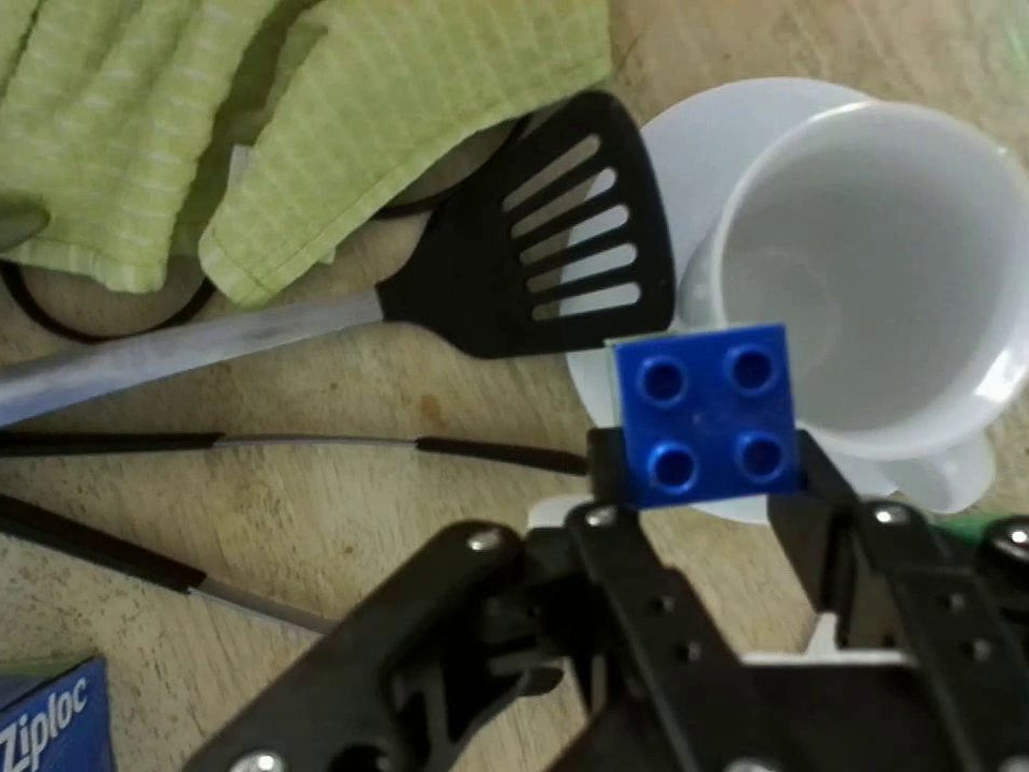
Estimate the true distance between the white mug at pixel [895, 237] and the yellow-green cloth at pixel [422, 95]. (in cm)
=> 17.3 cm
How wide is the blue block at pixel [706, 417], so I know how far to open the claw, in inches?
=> 1.3 in
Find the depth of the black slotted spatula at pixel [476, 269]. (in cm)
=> 30.5 cm
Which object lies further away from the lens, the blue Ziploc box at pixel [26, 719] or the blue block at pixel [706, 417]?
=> the blue Ziploc box
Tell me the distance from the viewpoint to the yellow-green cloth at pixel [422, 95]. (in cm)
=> 28.9 cm
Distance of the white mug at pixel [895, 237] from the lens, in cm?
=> 26.0 cm
